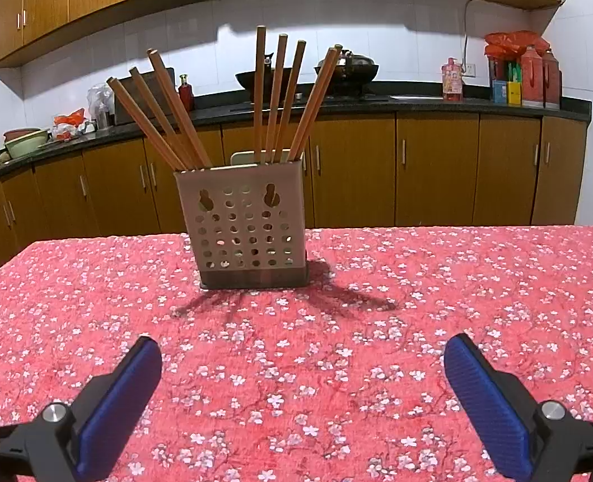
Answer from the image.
Prompt: Let me know whether the point at (112, 171) is farther from the camera than 11 feet.
Response: No.

Prompt: Which is the closer of the two, the point at (331, 316) or the point at (244, 74)?
Response: The point at (331, 316).

Prompt: how much deeper in the frame is the point at (429, 123) than the point at (100, 407)
(Unit: feet) No need to be exact.
Response: About 4 feet.

Prompt: Is the point at (568, 189) nearer to the camera than the point at (571, 260), or the other way round?
Response: The point at (571, 260).

Prompt: Can you measure the point at (429, 123) to the point at (100, 407) in feet? No need to be exact.
Response: About 5 feet.

Prompt: I'm wondering how far the point at (244, 74) is from the point at (571, 260). (Unit: feet) No need to be exact.
Response: About 5 feet.

